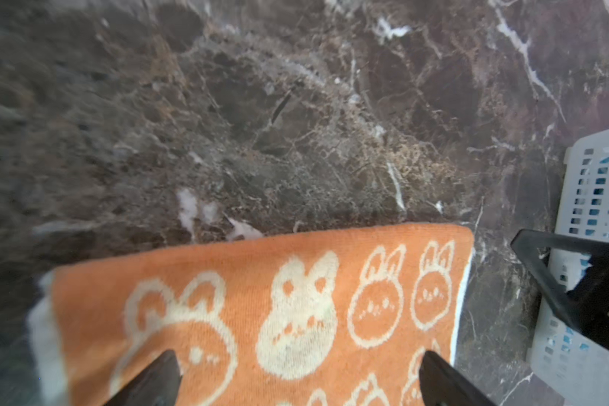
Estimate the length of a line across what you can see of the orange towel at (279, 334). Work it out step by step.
True size ≈ 26.4 cm
Edge pixels: (31, 334), (456, 334)
Size in pixels = 456 - 31 = 425 px
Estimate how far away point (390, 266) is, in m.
0.16
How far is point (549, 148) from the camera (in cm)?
27.9
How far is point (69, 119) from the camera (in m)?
0.09
